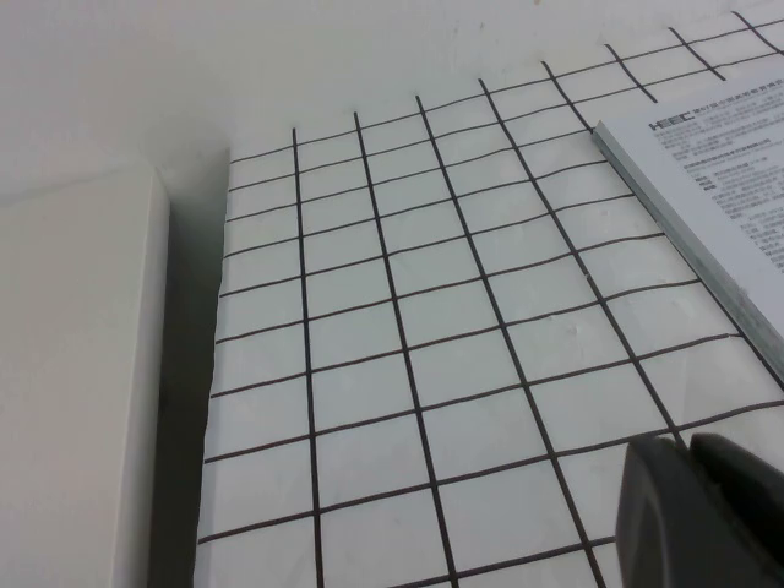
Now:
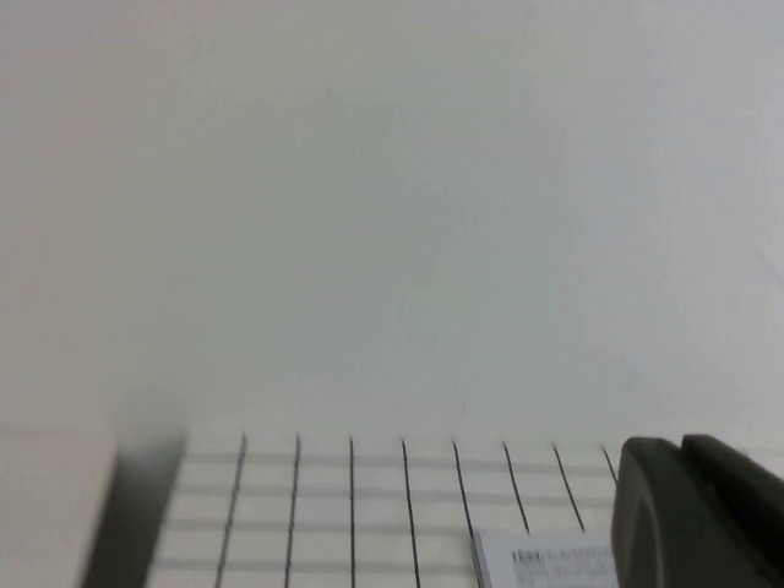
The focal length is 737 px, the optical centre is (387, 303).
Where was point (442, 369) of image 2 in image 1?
out of view
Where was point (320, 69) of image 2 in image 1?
out of view
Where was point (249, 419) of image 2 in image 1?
[290, 101]
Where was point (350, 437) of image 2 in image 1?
[416, 94]
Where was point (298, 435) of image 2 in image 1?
[353, 110]
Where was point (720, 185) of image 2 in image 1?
out of view
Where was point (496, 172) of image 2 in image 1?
out of view
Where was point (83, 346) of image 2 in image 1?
[69, 54]
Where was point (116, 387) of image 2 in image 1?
[128, 100]
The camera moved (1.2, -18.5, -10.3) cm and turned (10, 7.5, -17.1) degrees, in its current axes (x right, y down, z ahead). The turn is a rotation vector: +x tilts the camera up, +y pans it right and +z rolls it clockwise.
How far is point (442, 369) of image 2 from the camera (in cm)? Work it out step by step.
Match in image 1: out of view, so can't triangulate
Depth by eye ≈ 64.6 cm
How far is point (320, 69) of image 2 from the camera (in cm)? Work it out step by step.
Match in image 1: out of view, so can't triangulate
Depth by eye ≈ 52.5 cm
